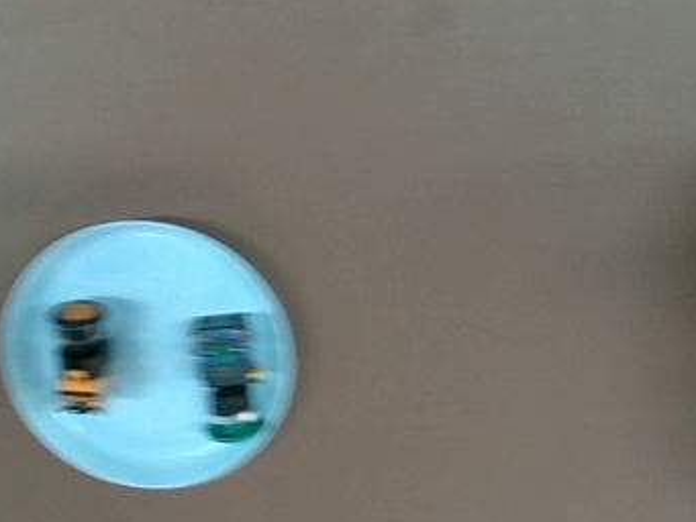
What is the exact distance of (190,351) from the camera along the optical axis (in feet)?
1.68

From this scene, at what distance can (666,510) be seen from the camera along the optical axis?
549 millimetres

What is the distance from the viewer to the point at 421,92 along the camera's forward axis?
0.47 m

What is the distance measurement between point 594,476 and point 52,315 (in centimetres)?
37.9

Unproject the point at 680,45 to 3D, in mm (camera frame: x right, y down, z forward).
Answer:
(188, -121, 473)

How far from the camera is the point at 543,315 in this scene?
1.679 ft

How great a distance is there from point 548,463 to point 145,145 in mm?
336

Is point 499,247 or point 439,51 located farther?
point 499,247

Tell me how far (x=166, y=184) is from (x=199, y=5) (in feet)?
0.35

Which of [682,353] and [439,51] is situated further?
[682,353]

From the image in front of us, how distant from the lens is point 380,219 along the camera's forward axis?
1.619 ft

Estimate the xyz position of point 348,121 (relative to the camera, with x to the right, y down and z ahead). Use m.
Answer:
(-0.001, -0.083, 0.478)

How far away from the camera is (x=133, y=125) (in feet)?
1.56

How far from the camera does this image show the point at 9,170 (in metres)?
0.48

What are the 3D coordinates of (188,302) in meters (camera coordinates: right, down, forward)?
(-0.103, 0.027, 0.503)

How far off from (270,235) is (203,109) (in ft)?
0.28

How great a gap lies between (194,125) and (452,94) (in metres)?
0.15

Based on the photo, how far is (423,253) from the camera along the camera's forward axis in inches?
19.68

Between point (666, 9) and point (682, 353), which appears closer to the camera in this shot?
point (666, 9)

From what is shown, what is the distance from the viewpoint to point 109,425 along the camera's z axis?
523mm

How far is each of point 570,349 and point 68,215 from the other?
33.1 cm
